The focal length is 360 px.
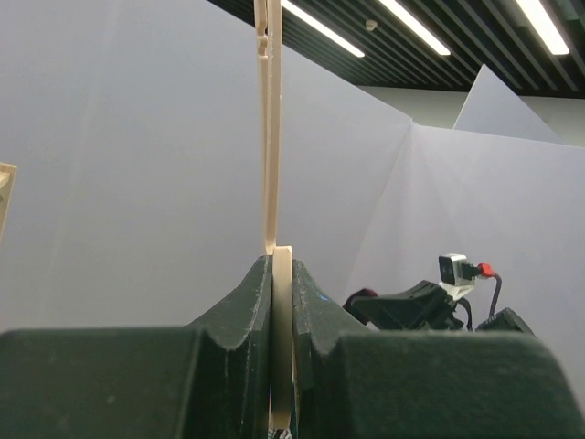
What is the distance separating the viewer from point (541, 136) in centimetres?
150.6

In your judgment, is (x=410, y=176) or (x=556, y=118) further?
(x=556, y=118)

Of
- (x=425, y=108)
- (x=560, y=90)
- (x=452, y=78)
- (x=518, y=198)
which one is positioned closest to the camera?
(x=518, y=198)

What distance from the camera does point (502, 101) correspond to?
1300 mm

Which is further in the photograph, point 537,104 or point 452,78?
point 452,78

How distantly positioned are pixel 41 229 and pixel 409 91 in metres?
4.350

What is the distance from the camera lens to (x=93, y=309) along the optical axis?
75.5cm

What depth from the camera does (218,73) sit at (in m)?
0.743

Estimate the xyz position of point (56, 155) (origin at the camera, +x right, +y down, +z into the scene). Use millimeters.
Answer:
(-409, -119, 633)

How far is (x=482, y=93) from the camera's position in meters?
1.230

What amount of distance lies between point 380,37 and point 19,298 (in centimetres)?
333.1

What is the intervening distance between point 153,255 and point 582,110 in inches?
147.55

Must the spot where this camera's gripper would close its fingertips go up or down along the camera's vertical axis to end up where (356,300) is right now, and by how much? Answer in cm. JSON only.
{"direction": "down", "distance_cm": 8.8}

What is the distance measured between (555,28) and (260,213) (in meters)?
2.589

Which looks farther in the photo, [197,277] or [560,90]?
[560,90]

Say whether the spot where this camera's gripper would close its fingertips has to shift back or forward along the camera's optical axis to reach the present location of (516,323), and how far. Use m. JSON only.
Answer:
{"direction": "forward", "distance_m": 0.300}

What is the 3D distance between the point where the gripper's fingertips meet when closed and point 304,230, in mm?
852

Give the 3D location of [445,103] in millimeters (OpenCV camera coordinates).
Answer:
(1748, -1297, 3880)

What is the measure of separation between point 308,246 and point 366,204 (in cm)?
22.6

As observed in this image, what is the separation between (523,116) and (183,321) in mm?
1453

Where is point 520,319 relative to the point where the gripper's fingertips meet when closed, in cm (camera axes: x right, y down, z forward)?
(30.6, 10.7, 31.0)

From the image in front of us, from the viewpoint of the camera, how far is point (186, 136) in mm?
748

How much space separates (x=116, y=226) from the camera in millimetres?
729

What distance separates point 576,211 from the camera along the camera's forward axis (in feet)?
2.288

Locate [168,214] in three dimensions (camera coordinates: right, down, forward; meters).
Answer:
(-0.254, -0.018, 0.781)

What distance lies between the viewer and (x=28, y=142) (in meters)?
0.605

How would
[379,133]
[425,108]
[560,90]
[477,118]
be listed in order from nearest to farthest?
[379,133] < [477,118] < [560,90] < [425,108]
